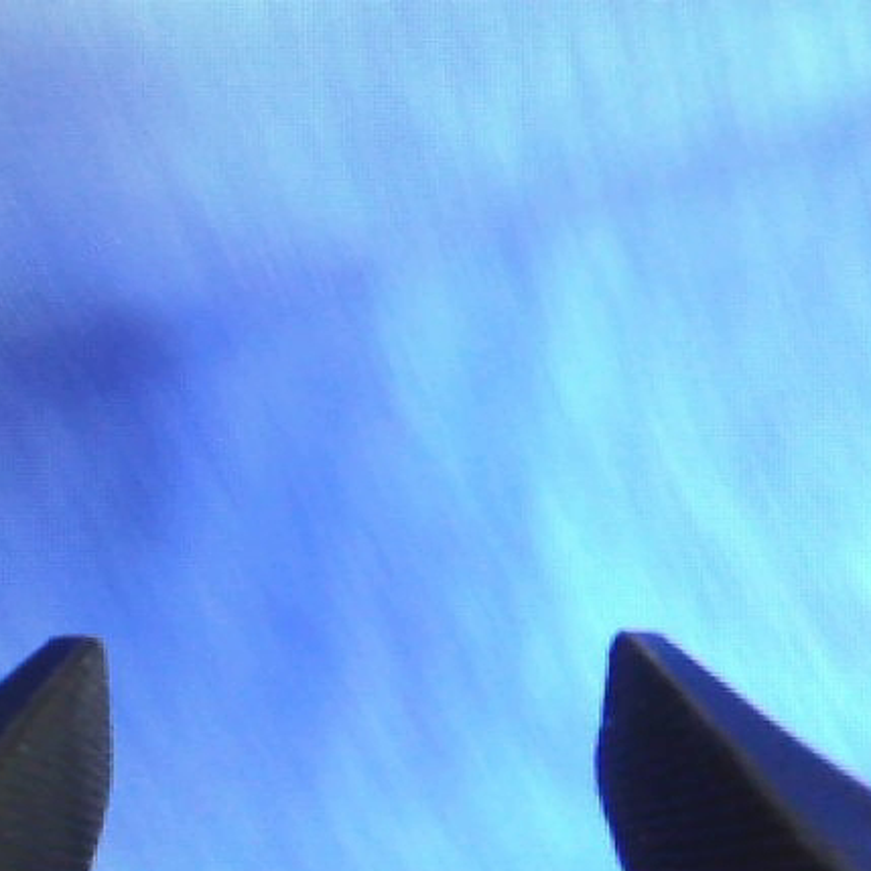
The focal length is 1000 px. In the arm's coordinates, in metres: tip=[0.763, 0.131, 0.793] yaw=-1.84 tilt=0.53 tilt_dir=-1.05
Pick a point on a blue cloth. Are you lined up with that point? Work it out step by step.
Blue cloth: pixel (350, 360)
Spot straight below the gripper: (215, 621)
Offset right in the image: about 0.026 m
Offset up in the image: about 0.048 m
Image right, in the arm's axes = (cos(yaw), sin(yaw)) = (cos(-1.84), sin(-1.84)) = (-0.266, -0.964)
Image up, in the arm's axes = (-sin(yaw), cos(yaw)) = (0.964, -0.266)
Move = offset right * image right + offset up * image up = 0.026 * (-0.266, -0.964) + 0.048 * (0.964, -0.266) = (0.039, -0.038) m
New position = tip + move = (0.763, 0.131) + (0.039, -0.038) = (0.802, 0.093) m
Length of the move = sqrt(0.039^2 + (-0.038)^2) = 0.054 m
Lined up (within 0.02 m)? 0.054 >= 0.02, so no
